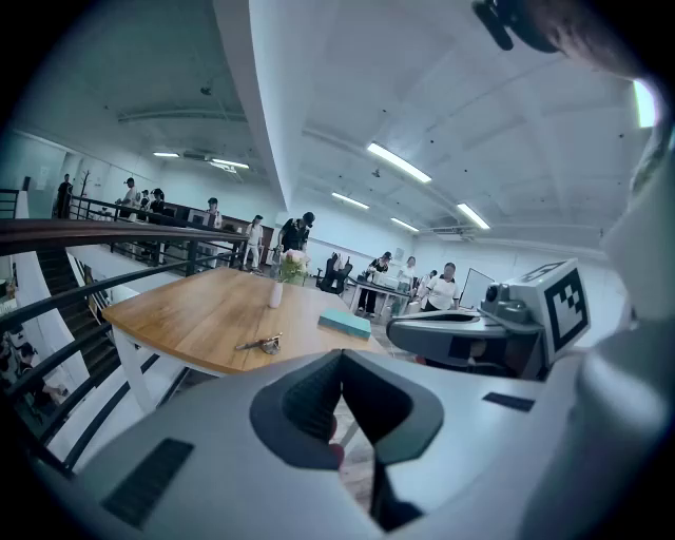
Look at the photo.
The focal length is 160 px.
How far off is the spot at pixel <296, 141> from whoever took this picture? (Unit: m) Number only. 2.61
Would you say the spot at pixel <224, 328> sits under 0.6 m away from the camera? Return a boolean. true
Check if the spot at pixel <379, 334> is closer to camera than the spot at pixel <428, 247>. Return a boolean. true
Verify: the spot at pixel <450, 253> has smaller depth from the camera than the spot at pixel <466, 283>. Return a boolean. false
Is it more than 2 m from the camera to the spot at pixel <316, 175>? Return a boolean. true
